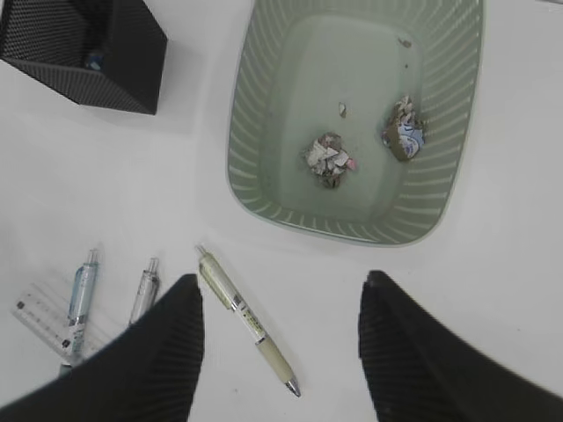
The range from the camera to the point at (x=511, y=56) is 14.8 inches.
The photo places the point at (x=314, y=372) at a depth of 14.2 inches.
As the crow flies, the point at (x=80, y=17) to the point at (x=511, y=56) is 14.4 inches.
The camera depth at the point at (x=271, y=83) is 14.6 inches.
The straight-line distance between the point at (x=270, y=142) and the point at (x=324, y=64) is 3.3 inches.
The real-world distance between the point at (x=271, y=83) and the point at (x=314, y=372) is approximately 9.7 inches.
